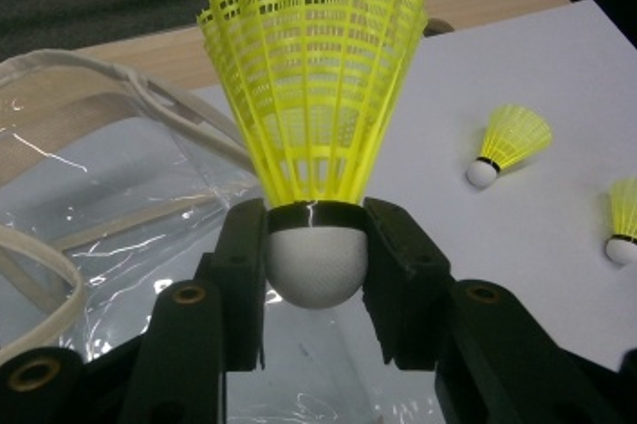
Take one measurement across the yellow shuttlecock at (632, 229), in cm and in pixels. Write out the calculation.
Physical size ~ 8.1 cm
Edges: (632, 179), (632, 260)
Size in the image = 260 - 179 = 81 px
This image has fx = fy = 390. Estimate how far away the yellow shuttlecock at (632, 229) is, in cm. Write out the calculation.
Depth = focal length * physical size / size in the image = 390 * 8.1 / 81 = 39.0 cm
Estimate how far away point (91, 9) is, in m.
1.258
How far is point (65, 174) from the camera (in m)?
0.340
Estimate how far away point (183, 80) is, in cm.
41.5
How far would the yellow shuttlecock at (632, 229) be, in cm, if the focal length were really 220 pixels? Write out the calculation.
Depth = focal length * physical size / size in the image = 220 * 8.1 / 81 = 22.0 cm
